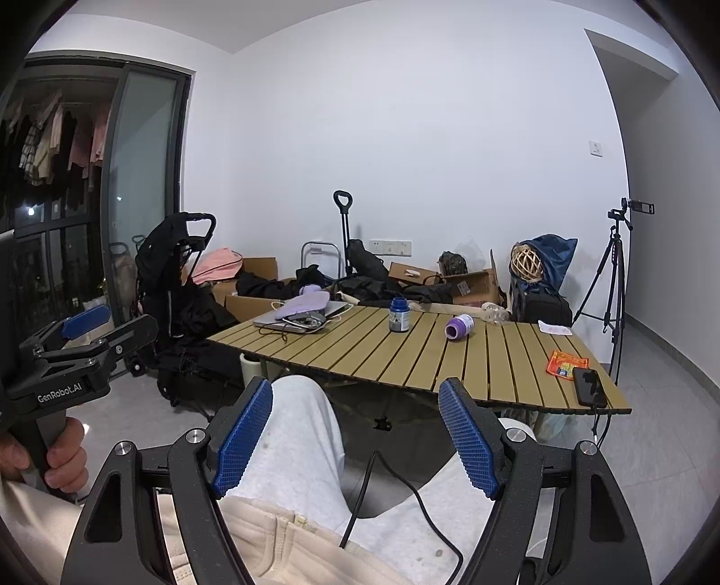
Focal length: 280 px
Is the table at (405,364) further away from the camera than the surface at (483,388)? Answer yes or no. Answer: Yes
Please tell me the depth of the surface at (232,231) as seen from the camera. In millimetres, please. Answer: Estimated at 2039 mm.
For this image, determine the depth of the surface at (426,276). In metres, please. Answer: Its depth is about 1.154 m.
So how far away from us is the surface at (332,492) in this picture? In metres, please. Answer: It's about 0.291 m away.
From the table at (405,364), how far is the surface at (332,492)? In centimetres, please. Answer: About 38.3 cm.
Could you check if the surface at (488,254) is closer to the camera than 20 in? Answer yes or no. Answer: No
